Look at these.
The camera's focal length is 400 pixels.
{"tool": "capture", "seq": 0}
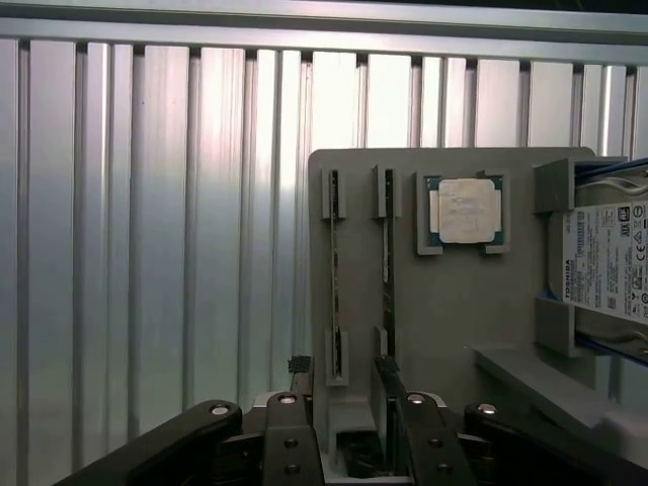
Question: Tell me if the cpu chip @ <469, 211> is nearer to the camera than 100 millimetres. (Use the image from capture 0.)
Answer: no

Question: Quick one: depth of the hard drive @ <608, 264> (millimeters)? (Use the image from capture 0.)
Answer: 220 millimetres

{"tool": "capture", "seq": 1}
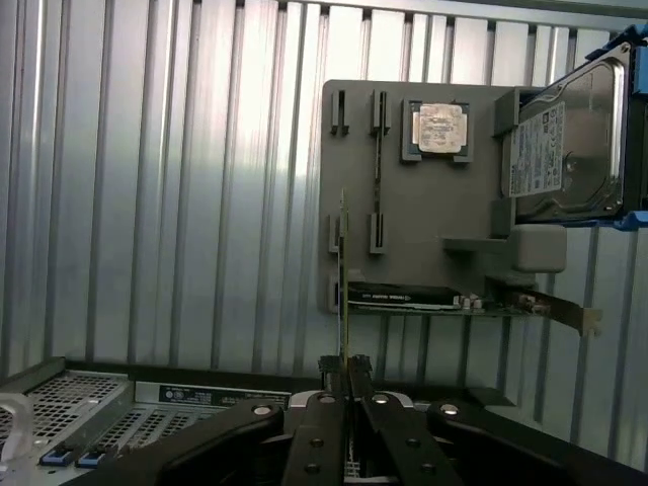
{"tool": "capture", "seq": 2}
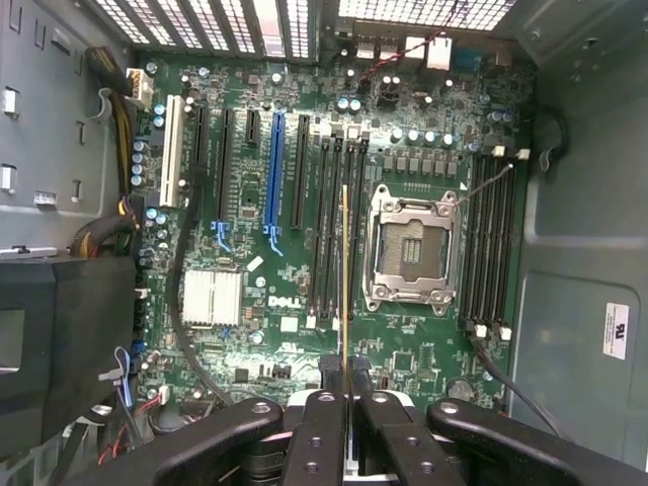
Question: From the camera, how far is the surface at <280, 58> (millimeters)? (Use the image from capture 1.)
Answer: 372 millimetres

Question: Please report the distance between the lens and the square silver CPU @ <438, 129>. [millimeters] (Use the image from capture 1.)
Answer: 354 millimetres

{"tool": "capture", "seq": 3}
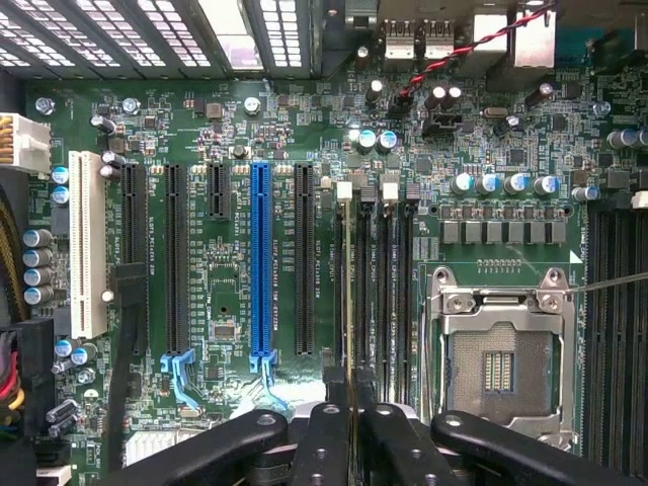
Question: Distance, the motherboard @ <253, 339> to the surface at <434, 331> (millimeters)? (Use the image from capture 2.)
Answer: 150 millimetres

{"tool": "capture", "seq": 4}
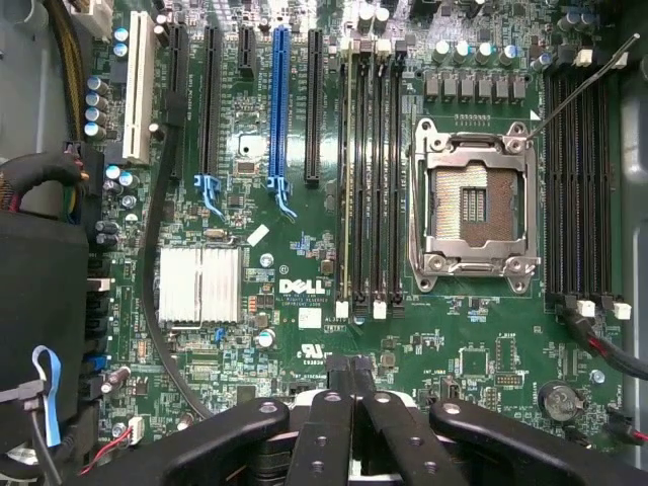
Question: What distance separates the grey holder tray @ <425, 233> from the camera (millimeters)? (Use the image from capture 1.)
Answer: 369 millimetres

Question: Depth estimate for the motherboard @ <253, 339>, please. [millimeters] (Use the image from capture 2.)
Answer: 326 millimetres

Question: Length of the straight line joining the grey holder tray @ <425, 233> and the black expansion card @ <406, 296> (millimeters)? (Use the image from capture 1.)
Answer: 92 millimetres

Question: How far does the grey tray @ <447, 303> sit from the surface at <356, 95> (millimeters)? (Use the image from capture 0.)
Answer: 162 millimetres

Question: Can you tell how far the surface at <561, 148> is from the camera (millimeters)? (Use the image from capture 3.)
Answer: 195 millimetres

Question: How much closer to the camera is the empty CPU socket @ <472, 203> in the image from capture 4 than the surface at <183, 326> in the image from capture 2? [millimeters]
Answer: 89 millimetres

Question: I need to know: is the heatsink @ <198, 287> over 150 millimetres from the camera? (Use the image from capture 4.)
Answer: yes

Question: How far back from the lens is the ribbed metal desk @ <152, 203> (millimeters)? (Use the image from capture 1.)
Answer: 371 millimetres

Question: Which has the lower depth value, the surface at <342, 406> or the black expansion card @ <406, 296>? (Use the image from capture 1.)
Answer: the surface at <342, 406>

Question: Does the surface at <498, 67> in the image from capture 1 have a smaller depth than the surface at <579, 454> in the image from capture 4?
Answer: no

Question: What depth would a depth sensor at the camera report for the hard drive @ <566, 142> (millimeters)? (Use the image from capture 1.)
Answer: 271 millimetres

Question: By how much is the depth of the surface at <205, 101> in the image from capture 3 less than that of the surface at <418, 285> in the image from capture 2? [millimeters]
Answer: 131 millimetres

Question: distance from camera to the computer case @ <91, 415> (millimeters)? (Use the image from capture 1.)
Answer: 289 millimetres

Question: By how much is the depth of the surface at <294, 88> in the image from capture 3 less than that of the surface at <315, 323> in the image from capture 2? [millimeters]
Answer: 131 millimetres

